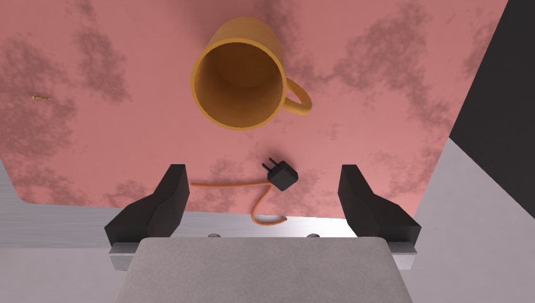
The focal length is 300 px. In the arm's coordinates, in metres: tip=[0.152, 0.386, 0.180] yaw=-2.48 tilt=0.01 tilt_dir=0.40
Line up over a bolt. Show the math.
Bolt: at (40, 98)
Going straight down, the gripper lands at: (265, 61)
Error right in the image ≈ -0.263 m
Error up in the image ≈ -0.043 m
Image right, in the arm's axes = (cos(yaw), sin(yaw)) = (cos(-2.48), sin(-2.48)) = (-0.789, -0.614)
Image up, in the arm's axes = (-sin(yaw), cos(yaw)) = (0.614, -0.789)
Move = error right * image right + error up * image up = -0.263 * (-0.789, -0.614) + (-0.043) * (0.614, -0.789) = (0.181, 0.195) m
New position = tip + move = (0.152, 0.386) + (0.181, 0.195) = (0.333, 0.581) m
Length of the move = sqrt(0.181^2 + 0.195^2) = 0.266 m
Already lined up (within 0.02 m)? 0.266 >= 0.02, so no
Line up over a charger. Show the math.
Charger: at (281, 175)
Going straight down, the gripper lands at: (265, 61)
Error right in the image ≈ 0.022 m
Error up in the image ≈ -0.141 m
Image right, in the arm's axes = (cos(yaw), sin(yaw)) = (cos(-2.48), sin(-2.48)) = (-0.789, -0.614)
Image up, in the arm's axes = (-sin(yaw), cos(yaw)) = (0.614, -0.789)
Move = error right * image right + error up * image up = 0.022 * (-0.789, -0.614) + (-0.141) * (0.614, -0.789) = (-0.104, 0.098) m
New position = tip + move = (0.152, 0.386) + (-0.104, 0.098) = (0.048, 0.484) m
Length of the move = sqrt((-0.104)^2 + 0.098^2) = 0.143 m
Already lined up (within 0.02 m)? 0.143 >= 0.02, so no
